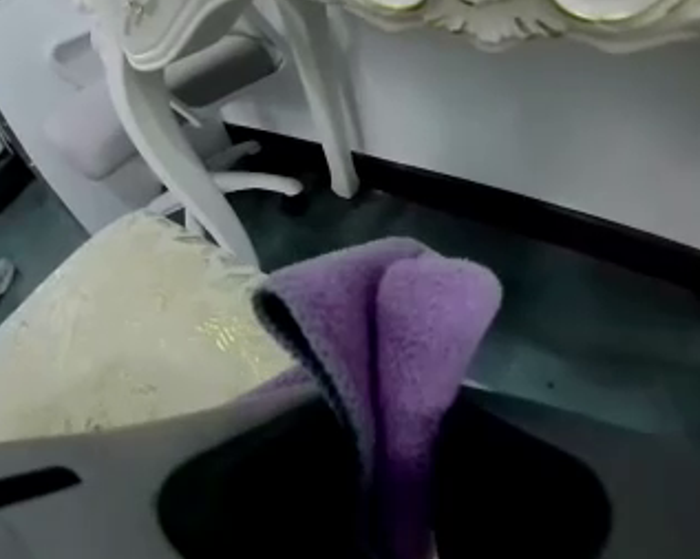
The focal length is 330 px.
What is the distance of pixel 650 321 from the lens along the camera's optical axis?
1.621 feet

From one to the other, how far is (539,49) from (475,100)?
150 millimetres

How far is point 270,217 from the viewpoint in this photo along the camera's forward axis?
0.897 metres

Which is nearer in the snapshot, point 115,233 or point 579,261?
point 115,233

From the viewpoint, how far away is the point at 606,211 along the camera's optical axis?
1.689ft

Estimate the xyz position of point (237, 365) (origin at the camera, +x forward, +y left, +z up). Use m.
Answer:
(0.147, 0.050, -0.039)

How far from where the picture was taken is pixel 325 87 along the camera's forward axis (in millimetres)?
611

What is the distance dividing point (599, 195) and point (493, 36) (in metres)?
0.572

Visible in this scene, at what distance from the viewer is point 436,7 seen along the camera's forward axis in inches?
4.02

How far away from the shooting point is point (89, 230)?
89.7 cm

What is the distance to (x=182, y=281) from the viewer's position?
0.606 feet

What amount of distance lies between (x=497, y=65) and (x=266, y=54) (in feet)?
1.572

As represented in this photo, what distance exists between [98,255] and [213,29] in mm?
187

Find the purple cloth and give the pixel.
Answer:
[387,350]

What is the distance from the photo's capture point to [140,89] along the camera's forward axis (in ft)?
1.139

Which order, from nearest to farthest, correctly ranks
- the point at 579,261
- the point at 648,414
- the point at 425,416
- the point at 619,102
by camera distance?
1. the point at 425,416
2. the point at 619,102
3. the point at 648,414
4. the point at 579,261

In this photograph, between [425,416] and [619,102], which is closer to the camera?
[425,416]

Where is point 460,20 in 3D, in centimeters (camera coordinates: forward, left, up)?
(10.2, -4.2, 10.1)
